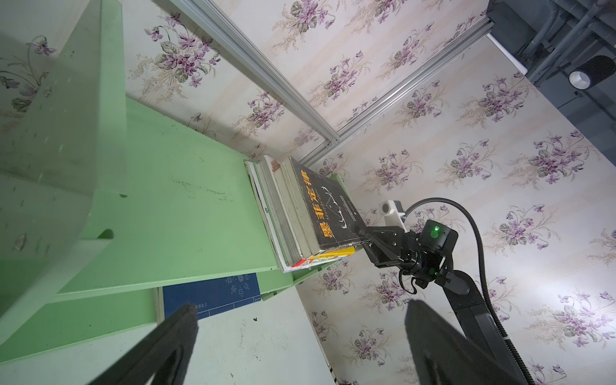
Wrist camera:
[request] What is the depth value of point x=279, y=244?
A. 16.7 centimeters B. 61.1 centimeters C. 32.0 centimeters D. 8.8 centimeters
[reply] C.
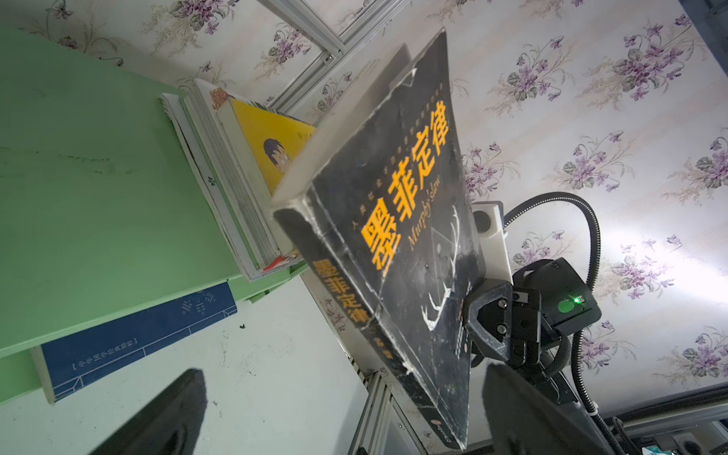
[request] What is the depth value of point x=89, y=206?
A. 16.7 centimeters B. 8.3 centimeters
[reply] A.
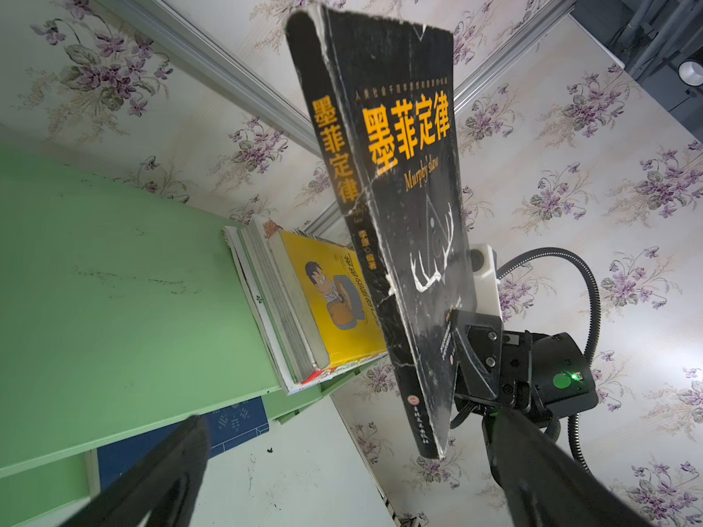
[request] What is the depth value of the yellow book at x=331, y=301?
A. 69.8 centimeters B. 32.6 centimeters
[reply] B.
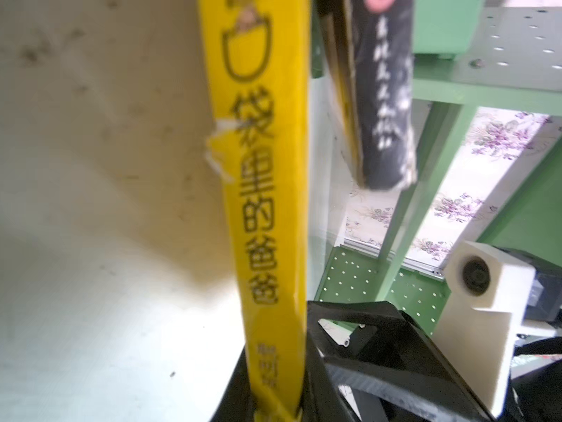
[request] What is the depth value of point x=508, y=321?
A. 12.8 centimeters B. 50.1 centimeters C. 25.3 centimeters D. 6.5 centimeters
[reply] A.
